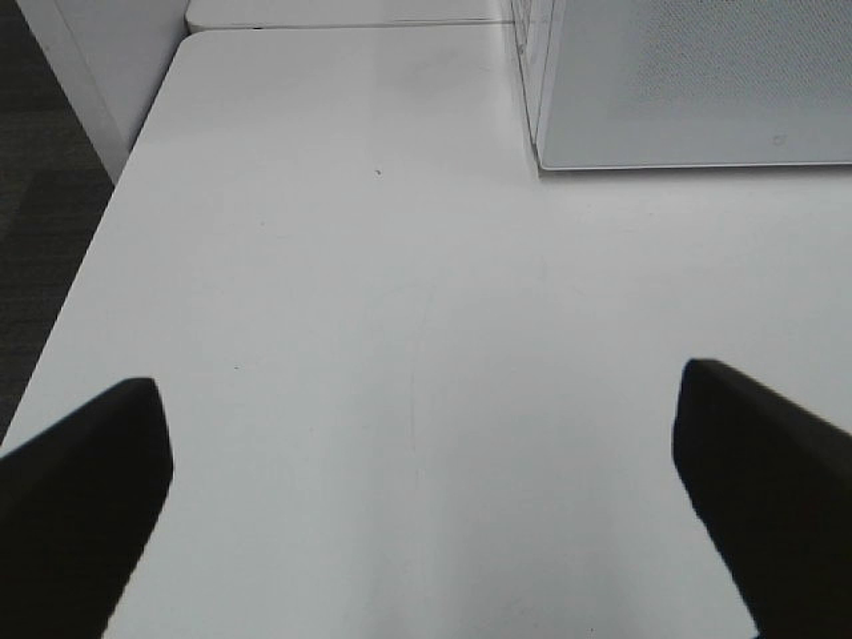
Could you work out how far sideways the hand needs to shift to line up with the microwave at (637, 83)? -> 152 mm right.
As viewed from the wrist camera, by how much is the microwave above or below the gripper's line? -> 44 mm up.
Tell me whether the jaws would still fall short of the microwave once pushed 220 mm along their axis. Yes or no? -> Yes.
